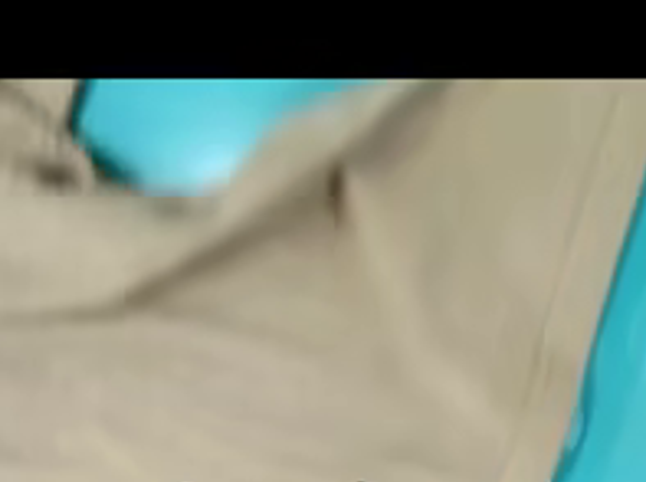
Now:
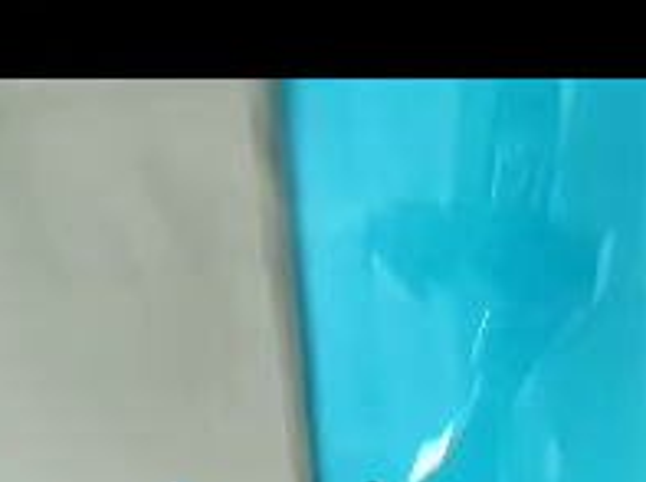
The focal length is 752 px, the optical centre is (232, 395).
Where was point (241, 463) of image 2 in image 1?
out of view
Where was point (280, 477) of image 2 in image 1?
out of view
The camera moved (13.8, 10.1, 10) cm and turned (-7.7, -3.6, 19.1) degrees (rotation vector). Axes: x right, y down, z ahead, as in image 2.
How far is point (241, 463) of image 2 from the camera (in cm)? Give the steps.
Match in image 1: out of view, so can't triangulate
Depth by eye ≈ 29.9 cm
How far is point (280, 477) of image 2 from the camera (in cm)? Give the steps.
Match in image 1: out of view, so can't triangulate
Depth by eye ≈ 29.7 cm
